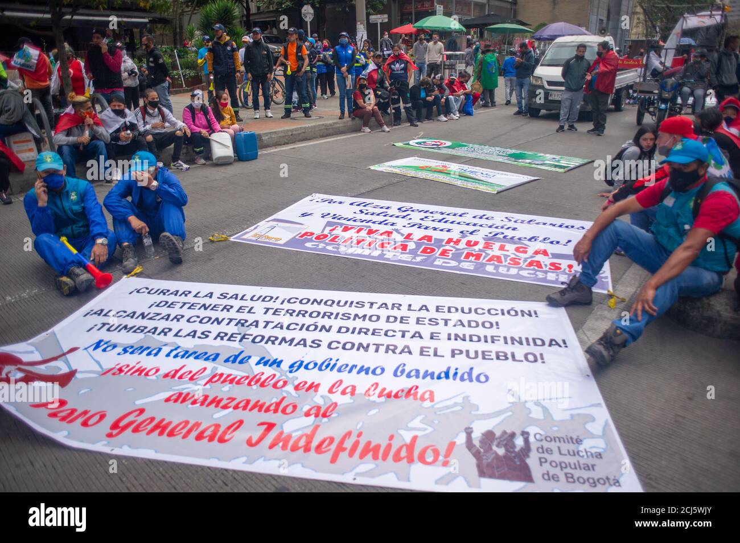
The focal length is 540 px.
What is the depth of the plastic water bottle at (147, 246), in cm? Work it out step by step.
Opposite edges: (145, 234), (151, 258)
Real size ≈ 24.5 cm
Size in the image = √((151 − 145)² + (258 − 234)²) = 25 px
Distance = focal length × real size ÷ size in the image = 540 × 24.5 ÷ 25 = 529.2 cm
